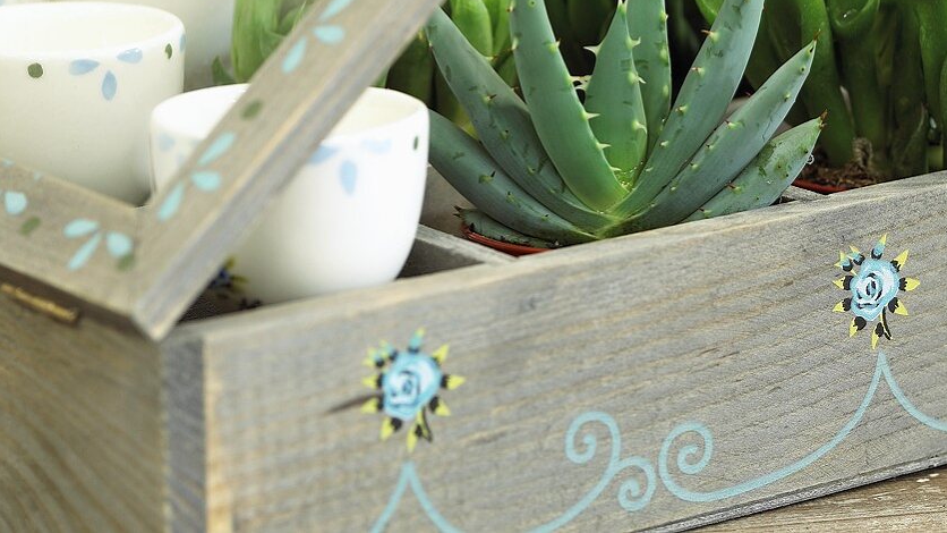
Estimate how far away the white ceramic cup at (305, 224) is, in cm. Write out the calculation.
Opposite edges: (150, 175), (427, 175)
Actual size ~ 6.7 cm
Size in the image = 427 - 150 = 277 px
Focal length ~ 4730 px
Distance from the camera = focal length * actual size / size in the image = 4730 * 6.7 / 277 = 114.4 cm
